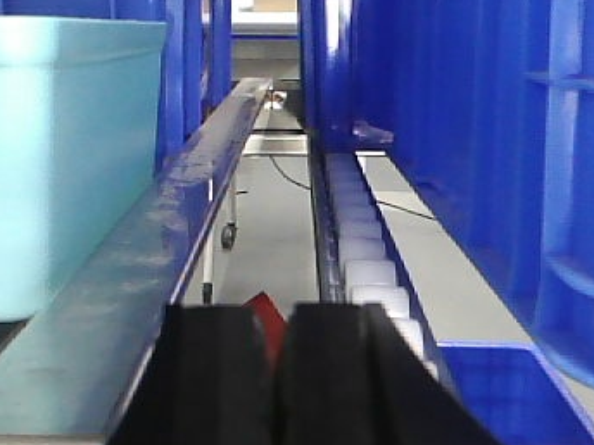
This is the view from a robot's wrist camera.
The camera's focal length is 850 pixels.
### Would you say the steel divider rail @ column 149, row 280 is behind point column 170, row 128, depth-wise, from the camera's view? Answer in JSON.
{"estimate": false}

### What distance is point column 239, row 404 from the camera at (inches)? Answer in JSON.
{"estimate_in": 3.5}

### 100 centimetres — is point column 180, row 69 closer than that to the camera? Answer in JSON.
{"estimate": true}

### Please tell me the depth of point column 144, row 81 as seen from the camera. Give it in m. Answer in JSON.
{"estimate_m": 0.464}

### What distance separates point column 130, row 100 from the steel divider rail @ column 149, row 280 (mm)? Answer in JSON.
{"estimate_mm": 129}

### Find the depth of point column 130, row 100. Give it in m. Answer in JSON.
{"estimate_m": 0.433}

